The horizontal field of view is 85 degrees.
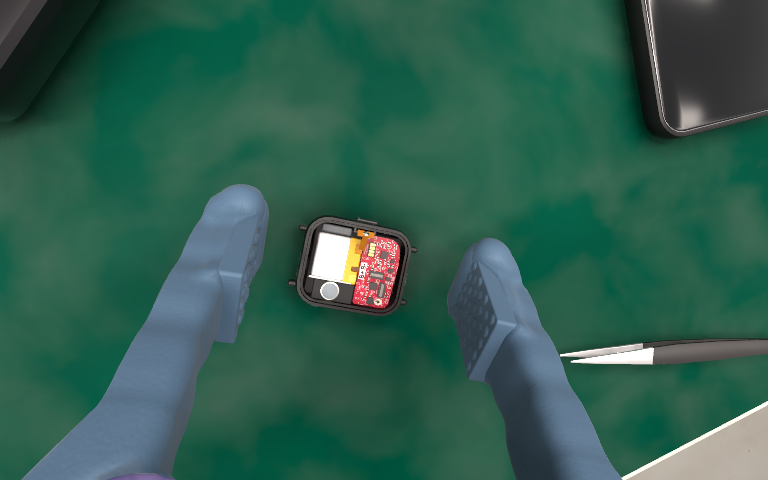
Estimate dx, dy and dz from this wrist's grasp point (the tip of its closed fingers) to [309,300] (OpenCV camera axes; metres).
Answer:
(-0.023, 0.019, 0.029)

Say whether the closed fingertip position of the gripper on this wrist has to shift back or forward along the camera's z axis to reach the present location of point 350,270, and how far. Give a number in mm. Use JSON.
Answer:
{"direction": "forward", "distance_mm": 32}

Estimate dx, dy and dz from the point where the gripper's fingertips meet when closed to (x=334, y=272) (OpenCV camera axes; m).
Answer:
(-0.013, 0.008, 0.031)

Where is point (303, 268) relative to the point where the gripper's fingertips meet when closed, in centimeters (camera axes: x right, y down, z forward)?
(-2.5, 0.6, 2.8)

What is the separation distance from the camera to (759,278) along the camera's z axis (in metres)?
0.21

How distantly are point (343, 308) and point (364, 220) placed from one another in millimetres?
36

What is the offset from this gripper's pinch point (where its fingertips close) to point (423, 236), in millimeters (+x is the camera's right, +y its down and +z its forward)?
(23, -6, 45)

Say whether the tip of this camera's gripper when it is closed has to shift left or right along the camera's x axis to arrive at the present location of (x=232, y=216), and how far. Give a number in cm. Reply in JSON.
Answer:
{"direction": "left", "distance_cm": 3.4}

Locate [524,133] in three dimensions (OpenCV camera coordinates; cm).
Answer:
(6.2, -4.7, 18.5)

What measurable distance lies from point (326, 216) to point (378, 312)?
4.4 cm

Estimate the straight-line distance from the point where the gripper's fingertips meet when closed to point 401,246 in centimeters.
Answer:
4.1

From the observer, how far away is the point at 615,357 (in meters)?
0.19

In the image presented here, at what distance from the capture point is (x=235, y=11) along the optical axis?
0.16 metres

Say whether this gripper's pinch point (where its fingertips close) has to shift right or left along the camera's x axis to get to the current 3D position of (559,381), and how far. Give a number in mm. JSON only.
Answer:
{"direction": "right", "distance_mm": 46}

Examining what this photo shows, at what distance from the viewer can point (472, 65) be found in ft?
0.59

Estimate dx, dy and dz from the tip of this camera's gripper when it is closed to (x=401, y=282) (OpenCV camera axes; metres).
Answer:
(0.013, 0.013, 0.035)

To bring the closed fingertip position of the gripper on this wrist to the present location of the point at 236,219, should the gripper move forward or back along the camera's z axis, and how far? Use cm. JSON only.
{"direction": "back", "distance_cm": 2.5}

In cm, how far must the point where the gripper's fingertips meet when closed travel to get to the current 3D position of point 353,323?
5.3

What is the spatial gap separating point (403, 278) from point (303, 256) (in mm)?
41

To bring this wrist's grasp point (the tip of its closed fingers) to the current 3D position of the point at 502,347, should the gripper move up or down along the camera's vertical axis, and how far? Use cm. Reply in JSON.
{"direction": "down", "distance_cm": 2.3}
